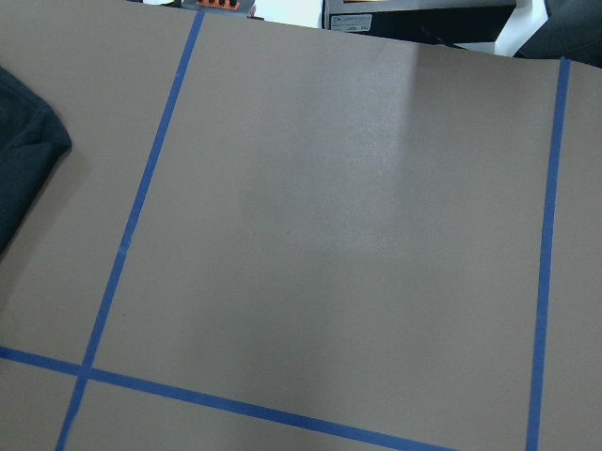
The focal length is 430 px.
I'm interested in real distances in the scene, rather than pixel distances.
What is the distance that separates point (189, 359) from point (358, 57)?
0.355 m

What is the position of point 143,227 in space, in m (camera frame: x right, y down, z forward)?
(-0.159, 0.004, 0.435)

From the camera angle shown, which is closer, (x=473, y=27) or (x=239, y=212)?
(x=239, y=212)

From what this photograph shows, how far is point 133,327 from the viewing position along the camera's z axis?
410 millimetres

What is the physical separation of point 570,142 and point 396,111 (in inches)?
6.95

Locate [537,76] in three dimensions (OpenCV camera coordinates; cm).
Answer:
(24.8, -15.6, 45.8)

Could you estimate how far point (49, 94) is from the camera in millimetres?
479

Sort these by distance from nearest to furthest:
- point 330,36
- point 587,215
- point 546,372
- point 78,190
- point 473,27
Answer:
point 546,372 → point 587,215 → point 78,190 → point 330,36 → point 473,27

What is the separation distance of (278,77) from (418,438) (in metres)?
0.379

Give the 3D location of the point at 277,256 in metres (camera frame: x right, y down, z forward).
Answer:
(-0.024, 0.031, 0.422)

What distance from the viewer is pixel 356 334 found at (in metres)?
0.400

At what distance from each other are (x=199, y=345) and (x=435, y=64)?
1.234ft

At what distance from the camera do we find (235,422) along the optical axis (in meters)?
0.385

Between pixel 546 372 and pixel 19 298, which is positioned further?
pixel 19 298

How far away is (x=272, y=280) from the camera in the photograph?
1.364 feet

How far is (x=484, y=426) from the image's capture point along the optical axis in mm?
376

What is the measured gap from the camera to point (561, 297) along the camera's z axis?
1.314 ft

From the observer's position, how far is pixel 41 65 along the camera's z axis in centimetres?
48.9

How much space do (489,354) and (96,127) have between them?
454 millimetres

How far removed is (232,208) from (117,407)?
21.1 centimetres

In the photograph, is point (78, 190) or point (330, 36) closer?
point (78, 190)

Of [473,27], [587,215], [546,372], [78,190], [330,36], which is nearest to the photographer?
[546,372]

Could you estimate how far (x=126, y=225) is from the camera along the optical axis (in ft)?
1.430
